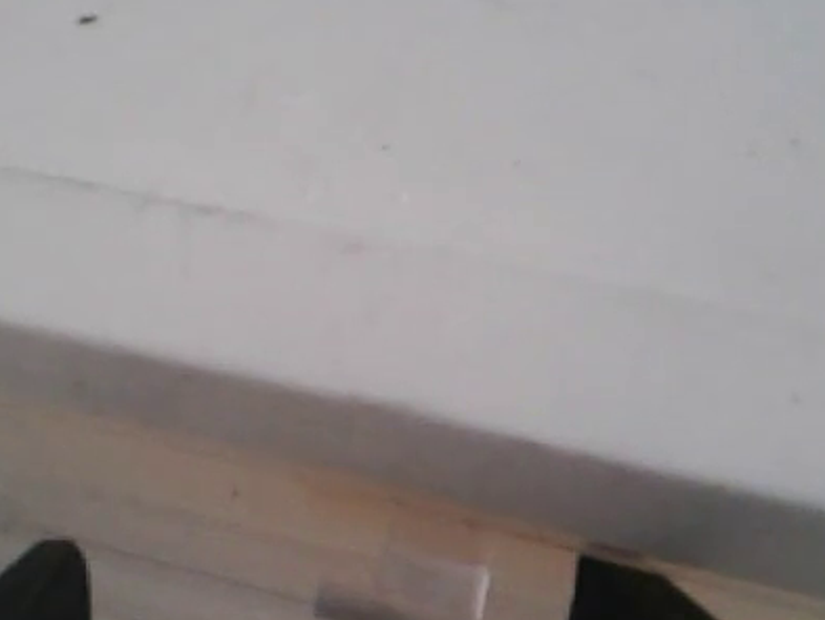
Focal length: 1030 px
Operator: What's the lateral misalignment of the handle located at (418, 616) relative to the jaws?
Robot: Something like 1.1 centimetres to the right.
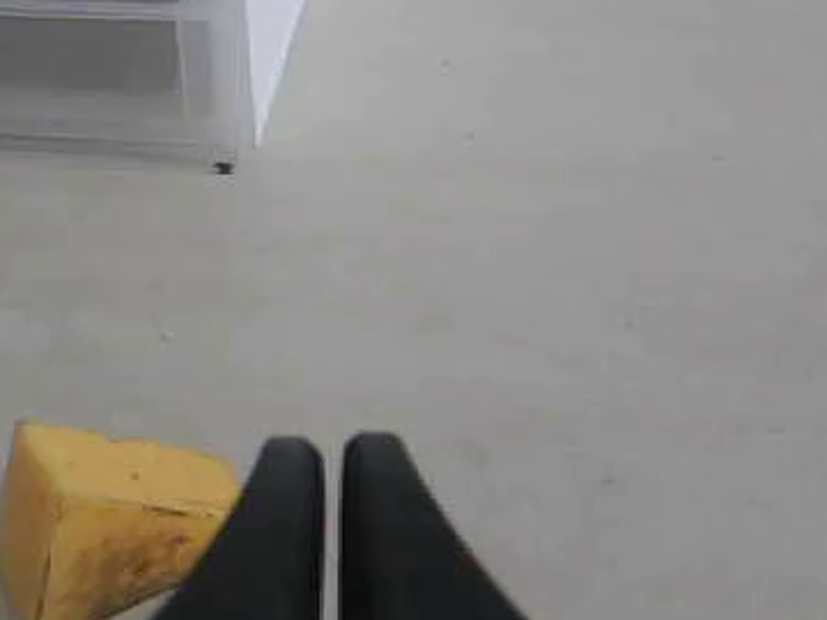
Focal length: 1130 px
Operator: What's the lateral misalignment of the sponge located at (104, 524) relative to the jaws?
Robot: Something like 5.7 centimetres to the left.
